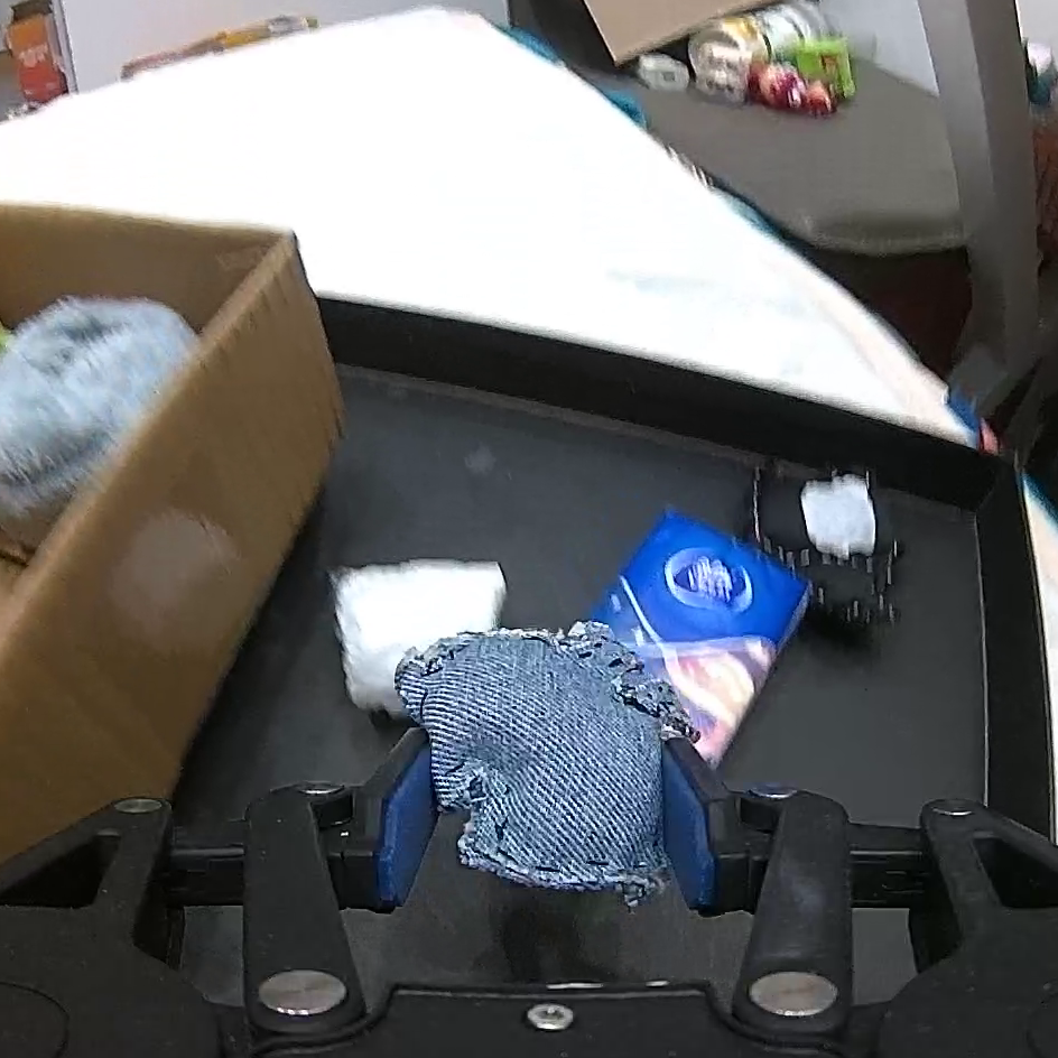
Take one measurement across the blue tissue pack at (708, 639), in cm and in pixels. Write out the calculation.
True size ≈ 5.0 cm
Edge pixels: (615, 582), (766, 676)
Size in pixels = √((766 - 615)² + (676 - 582)²) = 178 px
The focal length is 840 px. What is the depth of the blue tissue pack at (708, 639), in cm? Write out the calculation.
Depth = focal length × true size / size in pixels = 840 × 5.0 / 178 = 23.6 cm
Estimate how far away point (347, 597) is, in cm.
22.0
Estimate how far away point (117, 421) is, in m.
0.203
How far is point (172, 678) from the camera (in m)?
0.186
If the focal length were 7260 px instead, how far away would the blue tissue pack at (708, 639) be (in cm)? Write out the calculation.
Depth = focal length × true size / size in pixels = 7260 × 5.0 / 178 = 203.9 cm
